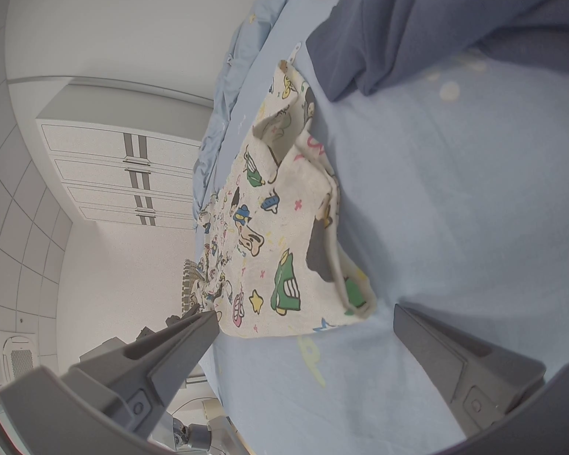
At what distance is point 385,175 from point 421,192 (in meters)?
0.023

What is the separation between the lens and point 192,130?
4.328 feet

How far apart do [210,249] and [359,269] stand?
0.474 m

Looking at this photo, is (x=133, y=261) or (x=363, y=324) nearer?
(x=363, y=324)

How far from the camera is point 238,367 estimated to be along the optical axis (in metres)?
0.271

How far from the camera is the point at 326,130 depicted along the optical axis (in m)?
0.136

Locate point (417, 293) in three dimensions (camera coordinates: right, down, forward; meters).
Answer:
(0.056, 0.029, 0.068)

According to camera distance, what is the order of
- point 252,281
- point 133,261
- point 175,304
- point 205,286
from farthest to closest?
1. point 175,304
2. point 133,261
3. point 205,286
4. point 252,281

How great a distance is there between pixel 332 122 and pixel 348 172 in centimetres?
4.8

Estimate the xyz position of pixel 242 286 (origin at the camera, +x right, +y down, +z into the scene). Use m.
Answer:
(-0.049, 0.068, 0.217)

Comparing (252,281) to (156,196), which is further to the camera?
(156,196)

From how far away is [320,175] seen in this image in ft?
0.417

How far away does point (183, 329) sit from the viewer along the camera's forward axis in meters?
0.073

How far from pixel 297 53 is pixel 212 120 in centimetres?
59.6

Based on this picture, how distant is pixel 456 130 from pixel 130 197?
7.762ft

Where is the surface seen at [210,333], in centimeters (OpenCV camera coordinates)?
(-3.7, 5.3, 8.6)

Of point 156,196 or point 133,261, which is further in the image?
point 133,261

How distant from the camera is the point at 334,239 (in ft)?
0.337

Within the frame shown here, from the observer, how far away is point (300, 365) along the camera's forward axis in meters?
0.132

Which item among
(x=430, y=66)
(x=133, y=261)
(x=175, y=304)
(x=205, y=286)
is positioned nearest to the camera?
(x=430, y=66)

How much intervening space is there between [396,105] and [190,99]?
6.296ft

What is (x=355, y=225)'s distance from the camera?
105mm

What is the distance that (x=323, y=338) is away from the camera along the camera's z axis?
0.373 ft
